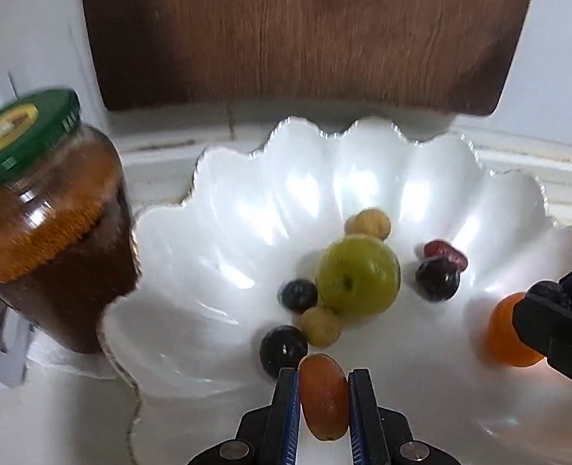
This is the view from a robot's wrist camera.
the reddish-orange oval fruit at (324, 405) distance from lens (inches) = 4.2
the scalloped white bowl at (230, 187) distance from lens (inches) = 9.2
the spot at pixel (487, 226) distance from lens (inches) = 9.6
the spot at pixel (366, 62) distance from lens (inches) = 8.2
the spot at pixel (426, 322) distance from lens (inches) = 8.6
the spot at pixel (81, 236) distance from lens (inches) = 6.1
